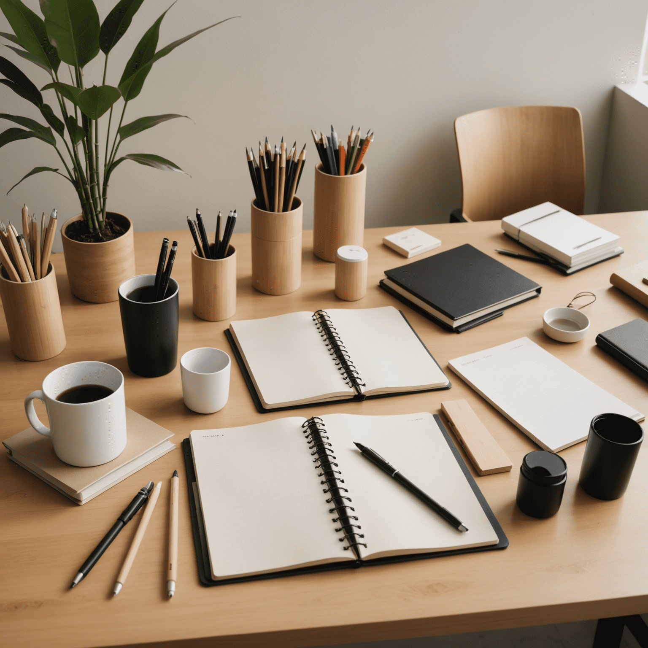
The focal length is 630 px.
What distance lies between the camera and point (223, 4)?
180cm

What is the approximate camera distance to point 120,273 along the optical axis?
1262 mm

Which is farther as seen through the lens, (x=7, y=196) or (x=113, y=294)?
(x=7, y=196)

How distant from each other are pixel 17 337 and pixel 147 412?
0.93 feet

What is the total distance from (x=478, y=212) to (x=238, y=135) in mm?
815

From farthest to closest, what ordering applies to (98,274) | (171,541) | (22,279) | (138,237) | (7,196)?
1. (7,196)
2. (138,237)
3. (98,274)
4. (22,279)
5. (171,541)

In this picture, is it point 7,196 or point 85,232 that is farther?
point 7,196

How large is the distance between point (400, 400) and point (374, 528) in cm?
29

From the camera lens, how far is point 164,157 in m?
2.01

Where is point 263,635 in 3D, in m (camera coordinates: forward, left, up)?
(0.70, 0.07, -0.35)

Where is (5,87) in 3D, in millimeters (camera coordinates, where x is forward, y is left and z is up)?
(1787, 900, 670)

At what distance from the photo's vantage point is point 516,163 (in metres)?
2.09

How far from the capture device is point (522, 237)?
1529 millimetres

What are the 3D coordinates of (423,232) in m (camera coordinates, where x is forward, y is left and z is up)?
(1.57, -0.25, 0.23)

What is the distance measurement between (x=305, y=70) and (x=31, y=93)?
0.98m

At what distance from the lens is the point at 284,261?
1301 mm

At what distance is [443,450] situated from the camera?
943mm

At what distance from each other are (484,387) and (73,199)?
1536mm

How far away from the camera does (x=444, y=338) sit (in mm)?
1210

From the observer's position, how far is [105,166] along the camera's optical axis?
4.15 feet

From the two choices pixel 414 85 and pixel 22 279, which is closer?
pixel 22 279

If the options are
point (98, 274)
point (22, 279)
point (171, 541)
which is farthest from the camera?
point (98, 274)

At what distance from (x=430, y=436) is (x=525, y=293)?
0.49 metres
